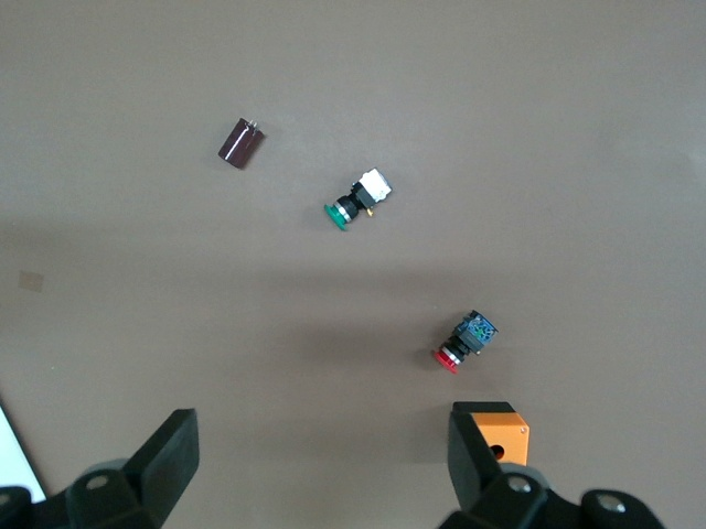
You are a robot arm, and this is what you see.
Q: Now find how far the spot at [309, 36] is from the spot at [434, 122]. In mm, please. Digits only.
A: 177
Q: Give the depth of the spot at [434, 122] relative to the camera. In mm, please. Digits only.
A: 512
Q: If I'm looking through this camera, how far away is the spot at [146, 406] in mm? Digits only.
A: 558
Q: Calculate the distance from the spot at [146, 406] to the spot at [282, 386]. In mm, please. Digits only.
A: 183
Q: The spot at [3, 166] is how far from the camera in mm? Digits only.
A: 510
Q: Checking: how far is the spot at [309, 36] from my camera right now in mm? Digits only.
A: 495
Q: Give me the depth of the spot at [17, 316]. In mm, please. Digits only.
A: 537
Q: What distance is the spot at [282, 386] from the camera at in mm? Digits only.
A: 557
